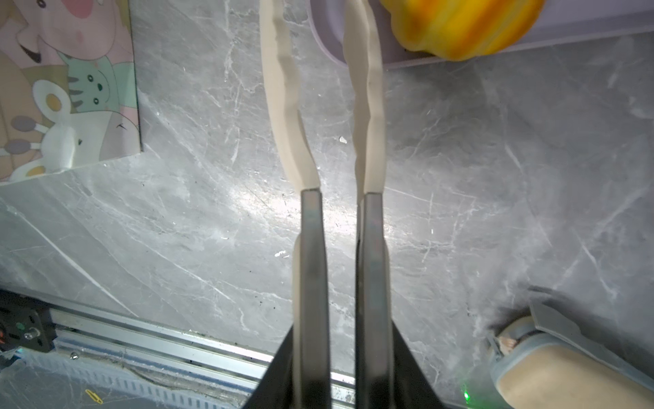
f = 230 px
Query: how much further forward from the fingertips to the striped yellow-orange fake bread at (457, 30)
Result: 6.5 cm.
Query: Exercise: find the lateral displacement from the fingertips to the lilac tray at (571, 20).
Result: Right by 13.5 cm.
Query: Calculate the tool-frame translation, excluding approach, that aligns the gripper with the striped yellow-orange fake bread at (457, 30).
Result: Right by 5.4 cm / up by 10.4 cm.
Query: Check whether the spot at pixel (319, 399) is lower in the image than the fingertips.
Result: Yes.
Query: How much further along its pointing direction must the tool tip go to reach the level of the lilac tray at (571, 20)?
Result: 9.9 cm.
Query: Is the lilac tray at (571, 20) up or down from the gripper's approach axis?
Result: Up.
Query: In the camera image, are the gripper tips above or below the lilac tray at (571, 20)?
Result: Below.
